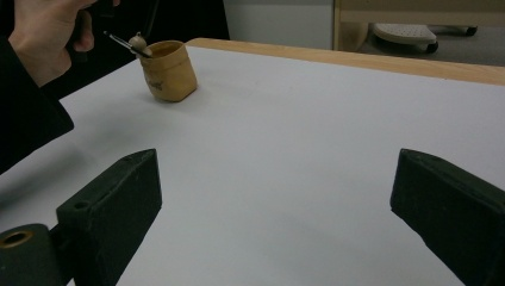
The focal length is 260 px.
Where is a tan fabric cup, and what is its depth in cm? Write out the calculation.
Pixel: (169, 73)
Edges: (158, 42), (178, 101)
Span in pixels = sqrt((178 - 158)^2 + (101 - 42)^2) = 62 px
Actual span ≈ 10.3 cm
Distance = focal length * actual span / span in pixels = 260 * 10.3 / 62 = 43.2 cm
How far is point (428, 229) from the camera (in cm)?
8.0
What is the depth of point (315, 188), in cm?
25.1
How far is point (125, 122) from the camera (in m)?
0.403
